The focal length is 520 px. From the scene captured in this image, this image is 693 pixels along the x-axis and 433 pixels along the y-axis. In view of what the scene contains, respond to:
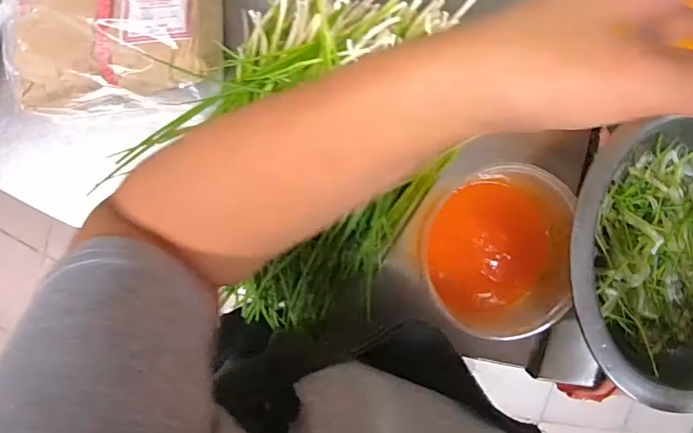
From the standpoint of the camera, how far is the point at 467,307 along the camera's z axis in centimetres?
49.3

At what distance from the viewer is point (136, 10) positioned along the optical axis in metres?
0.407

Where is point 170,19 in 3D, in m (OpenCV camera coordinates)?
(-0.160, -0.166, 0.413)

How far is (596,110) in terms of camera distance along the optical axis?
13.8 cm

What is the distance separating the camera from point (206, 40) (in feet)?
1.407

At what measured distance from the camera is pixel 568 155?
0.480 m

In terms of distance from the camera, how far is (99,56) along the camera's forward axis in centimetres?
41.2

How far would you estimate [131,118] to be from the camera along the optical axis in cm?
49.1

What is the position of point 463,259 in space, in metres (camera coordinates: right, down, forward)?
(0.111, 0.043, 0.486)

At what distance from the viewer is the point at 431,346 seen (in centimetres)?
33.6

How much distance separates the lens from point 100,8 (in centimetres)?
40.0

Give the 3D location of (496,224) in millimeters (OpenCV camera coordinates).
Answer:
(141, 9, 475)
